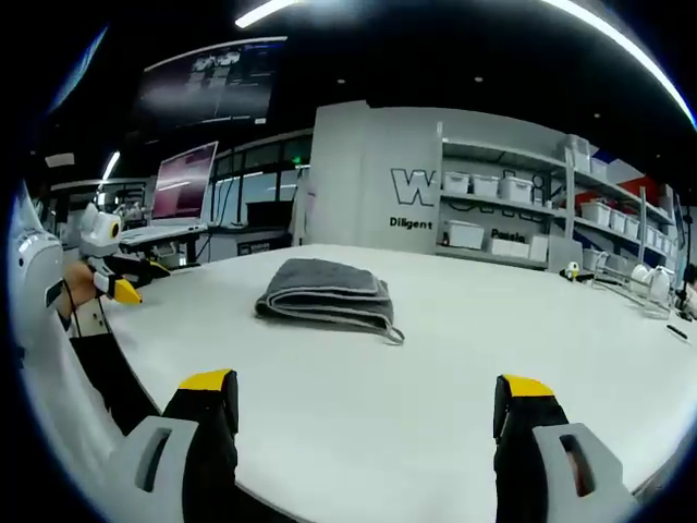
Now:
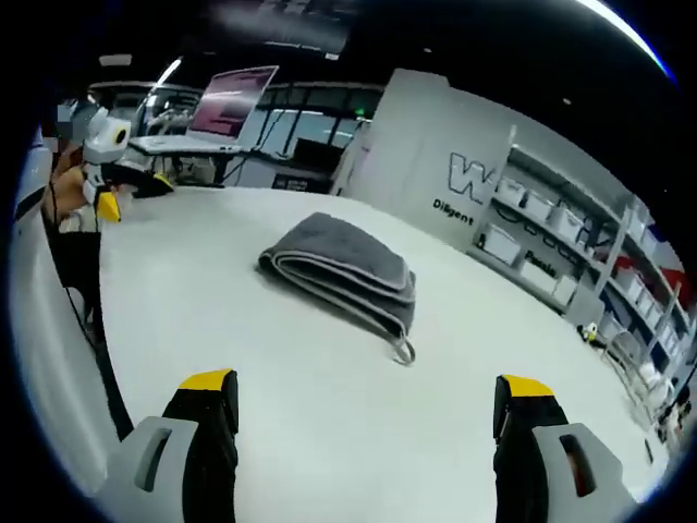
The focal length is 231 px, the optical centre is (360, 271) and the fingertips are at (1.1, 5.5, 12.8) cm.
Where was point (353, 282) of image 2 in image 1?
[335, 298]
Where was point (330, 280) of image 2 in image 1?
[317, 303]
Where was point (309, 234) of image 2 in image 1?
[289, 275]
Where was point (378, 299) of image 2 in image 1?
[359, 304]
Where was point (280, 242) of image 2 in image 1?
[268, 288]
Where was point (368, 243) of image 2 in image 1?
[338, 268]
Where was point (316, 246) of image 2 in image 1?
[297, 282]
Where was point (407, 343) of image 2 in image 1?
[395, 329]
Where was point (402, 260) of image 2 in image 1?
[370, 273]
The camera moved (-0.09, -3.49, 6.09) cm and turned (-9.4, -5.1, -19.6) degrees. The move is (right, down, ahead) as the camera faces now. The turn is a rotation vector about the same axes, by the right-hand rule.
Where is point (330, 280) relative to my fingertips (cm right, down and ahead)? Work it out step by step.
Same point in image 1: (317, 303)
Lens distortion: small
Without the rotation = (317, 303) rotated by (9.4, 5.1, 19.6) degrees = (336, 253)
Disparity in y = 253 - 280 = -27 px
Pixels from centre = 253 - 271 = -18 px
Depth = (focal length · move down - pixels from centre · move ahead) / disparity = (231 · (-3.49) - (-18) · 6.09) / (-27) = (-806.19 - (-109.62)) / (-27) = -696.57 / (-27) = 25.8 cm
Right of the camera = (x - centre x) · depth / focal length = (330 - 360) · 25.8 / 231 = -3.4 cm
Down from the camera = (y - centre y) · depth / focal length = (280 - 271) · 25.8 / 231 = 1.0 cm
From the fingertips = (right, down, depth) - fingertips = (-3.4, 1.0, 25.8) - (1.1, 5.5, 12.8) = (-4.5, -4.5, 13.0) cm
Between the fingers? no
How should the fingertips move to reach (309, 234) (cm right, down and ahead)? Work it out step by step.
Same point in image 1: (289, 275)
Lens distortion: small
Without the rotation = (289, 275) rotated by (9.4, 5.1, 19.6) degrees = (319, 217)
Disparity in y = 217 - 234 = -17 px
Pixels from centre = 217 - 271 = -54 px
Depth = (focal length · move down - pixels from centre · move ahead) / disparity = (231 · (-3.49) - (-54) · 6.09) / (-17) = (-806.19 - (-328.86)) / (-17) = -477.33 / (-17) = 28.1 cm
Right of the camera = (x - centre x) · depth / focal length = (309 - 360) · 28.1 / 231 = -6.2 cm
Down from the camera = (y - centre y) · depth / focal length = (234 - 271) · 28.1 / 231 = -4.5 cm
From the fingertips = (right, down, depth) - fingertips = (-6.2, -4.5, 28.1) - (1.1, 5.5, 12.8) = (-7.3, -10.0, 15.3) cm
Between the fingers? no
